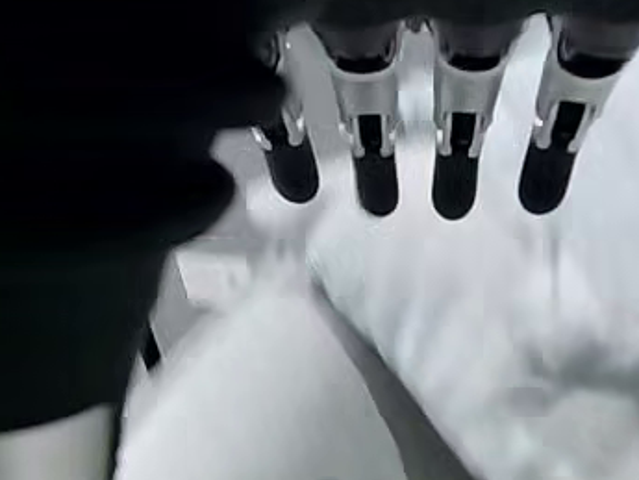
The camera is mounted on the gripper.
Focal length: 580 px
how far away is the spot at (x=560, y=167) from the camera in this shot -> 15.3cm.
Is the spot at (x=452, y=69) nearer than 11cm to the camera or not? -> No.
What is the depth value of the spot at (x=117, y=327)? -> 6.4cm.
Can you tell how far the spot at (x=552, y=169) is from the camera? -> 15.4cm.
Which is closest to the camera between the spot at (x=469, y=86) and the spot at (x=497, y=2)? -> The spot at (x=497, y=2).
